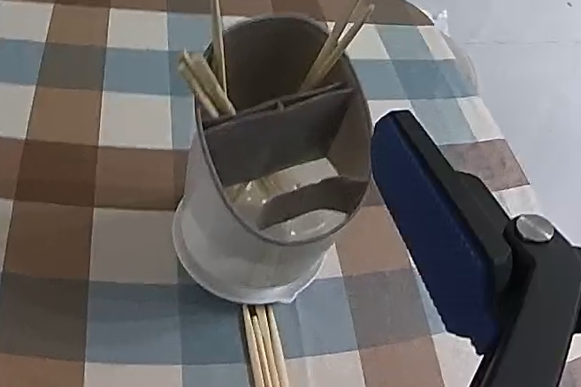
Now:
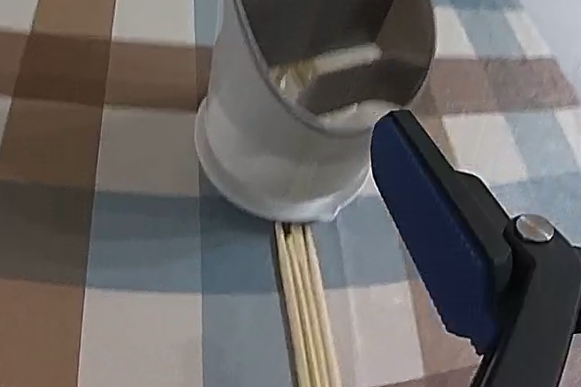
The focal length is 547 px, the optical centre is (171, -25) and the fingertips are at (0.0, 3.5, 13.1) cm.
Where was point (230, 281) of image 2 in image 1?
[205, 353]
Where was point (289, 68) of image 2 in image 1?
[251, 182]
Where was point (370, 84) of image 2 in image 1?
[319, 196]
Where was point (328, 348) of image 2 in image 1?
out of view
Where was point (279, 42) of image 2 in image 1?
[239, 167]
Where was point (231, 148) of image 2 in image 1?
[202, 250]
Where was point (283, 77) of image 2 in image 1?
[247, 188]
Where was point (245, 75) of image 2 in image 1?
[211, 197]
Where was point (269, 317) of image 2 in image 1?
[238, 381]
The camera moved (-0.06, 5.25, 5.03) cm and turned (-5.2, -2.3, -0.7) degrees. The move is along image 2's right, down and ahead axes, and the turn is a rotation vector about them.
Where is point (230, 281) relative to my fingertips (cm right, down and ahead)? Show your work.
In image 1: (205, 353)
Lens distortion: too large to triangulate
Estimated depth ≈ 26.0 cm
Right of the camera ≈ 3.2 cm
Down from the camera ≈ 16.5 cm
From the fingertips = (right, down, depth) − fingertips = (3.2, 16.5, 26.0) − (0.0, 3.5, 13.1) = (3.2, 13.0, 12.9) cm
If I closed now, would that point be between the fingertips? no
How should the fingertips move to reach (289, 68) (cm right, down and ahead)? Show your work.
In image 1: (251, 182)
Lens distortion: too large to triangulate
Estimated depth ≈ 28.4 cm
Right of the camera ≈ 6.3 cm
Down from the camera ≈ 4.9 cm
From the fingertips = (right, down, depth) − fingertips = (6.3, 4.9, 28.4) − (0.0, 3.5, 13.1) = (6.3, 1.4, 15.3) cm
If I closed now, would that point be between the fingertips? no
